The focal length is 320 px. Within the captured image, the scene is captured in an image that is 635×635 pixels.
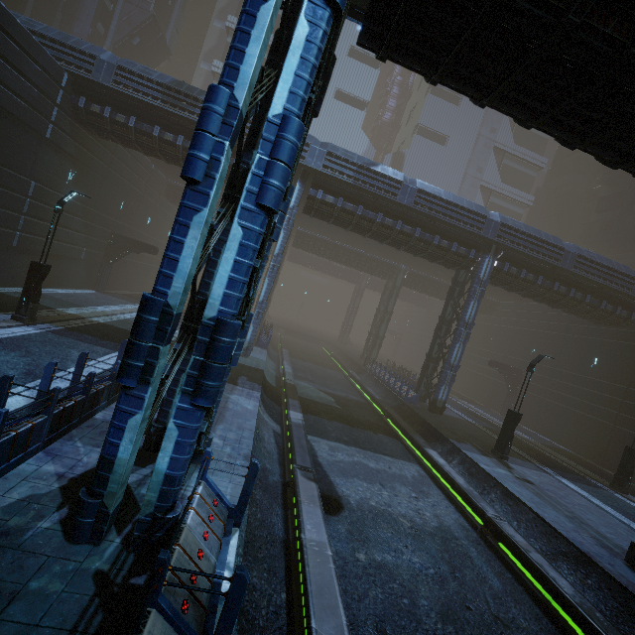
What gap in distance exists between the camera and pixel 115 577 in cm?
423

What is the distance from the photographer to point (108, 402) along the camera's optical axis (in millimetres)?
8461

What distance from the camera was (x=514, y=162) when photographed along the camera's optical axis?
48.2m

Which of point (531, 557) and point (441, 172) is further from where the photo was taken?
point (441, 172)

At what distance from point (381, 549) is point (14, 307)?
17.8 meters

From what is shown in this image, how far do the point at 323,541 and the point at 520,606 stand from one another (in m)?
5.47

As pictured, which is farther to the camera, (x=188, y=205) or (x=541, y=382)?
(x=541, y=382)

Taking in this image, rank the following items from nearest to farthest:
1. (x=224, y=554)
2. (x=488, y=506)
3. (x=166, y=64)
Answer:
(x=224, y=554) < (x=488, y=506) < (x=166, y=64)

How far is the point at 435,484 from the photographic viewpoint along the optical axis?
13.1m

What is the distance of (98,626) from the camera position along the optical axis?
365cm

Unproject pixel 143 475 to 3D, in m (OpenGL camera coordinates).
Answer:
(-3.47, -3.16, -6.34)

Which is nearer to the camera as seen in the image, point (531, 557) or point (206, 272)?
point (206, 272)

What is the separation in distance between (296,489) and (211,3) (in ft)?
248

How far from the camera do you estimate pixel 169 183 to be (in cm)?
3195

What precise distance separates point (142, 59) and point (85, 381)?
48019mm

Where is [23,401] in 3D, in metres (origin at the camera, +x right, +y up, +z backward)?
(-6.94, -1.98, -7.49)

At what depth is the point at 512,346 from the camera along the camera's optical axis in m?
34.0

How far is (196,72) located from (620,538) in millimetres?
59531

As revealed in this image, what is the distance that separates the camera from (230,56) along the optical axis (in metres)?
4.35

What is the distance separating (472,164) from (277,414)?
4859 centimetres

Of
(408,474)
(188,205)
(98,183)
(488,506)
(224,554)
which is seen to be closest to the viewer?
(188,205)

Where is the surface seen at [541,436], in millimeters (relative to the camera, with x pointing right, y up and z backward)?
(19038, -10089, -27016)

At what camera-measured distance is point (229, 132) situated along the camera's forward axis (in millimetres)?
4395
